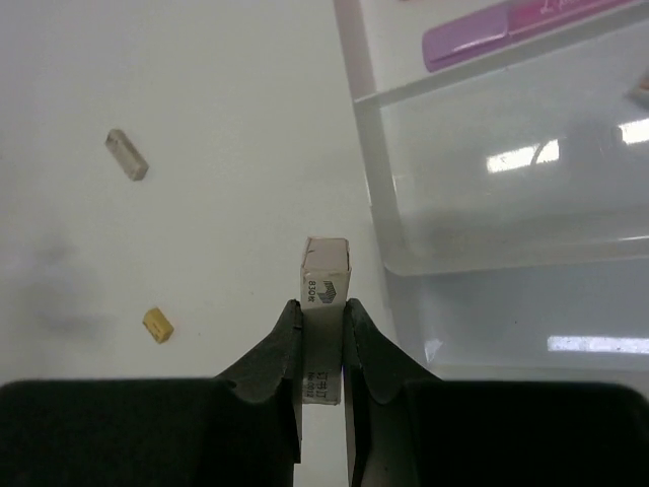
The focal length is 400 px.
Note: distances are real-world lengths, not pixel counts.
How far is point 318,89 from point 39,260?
1.692 ft

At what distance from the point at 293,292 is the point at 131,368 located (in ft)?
0.966

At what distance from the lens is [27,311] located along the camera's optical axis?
24.50 inches

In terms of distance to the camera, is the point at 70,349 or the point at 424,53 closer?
the point at 424,53

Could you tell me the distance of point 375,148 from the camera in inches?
10.05

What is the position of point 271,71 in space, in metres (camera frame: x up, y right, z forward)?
(0.129, -0.044, 0.290)

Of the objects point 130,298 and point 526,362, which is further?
point 130,298

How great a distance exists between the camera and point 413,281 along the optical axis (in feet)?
0.872

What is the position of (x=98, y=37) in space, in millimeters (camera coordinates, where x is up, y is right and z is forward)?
(207, -228, 386)

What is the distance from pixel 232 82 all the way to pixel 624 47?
251 millimetres

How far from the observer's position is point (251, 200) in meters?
0.326

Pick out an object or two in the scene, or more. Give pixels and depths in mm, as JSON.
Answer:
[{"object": "white eraser", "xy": [325, 275], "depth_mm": 124}, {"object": "purple pen", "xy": [487, 28], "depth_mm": 195}, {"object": "white tray", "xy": [367, 152], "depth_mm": 255}]

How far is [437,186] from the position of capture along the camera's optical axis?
242mm

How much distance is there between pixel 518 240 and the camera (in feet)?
0.736

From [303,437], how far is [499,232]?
249mm

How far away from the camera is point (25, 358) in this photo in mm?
671

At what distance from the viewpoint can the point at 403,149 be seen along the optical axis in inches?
9.78

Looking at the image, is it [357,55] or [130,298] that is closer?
[357,55]
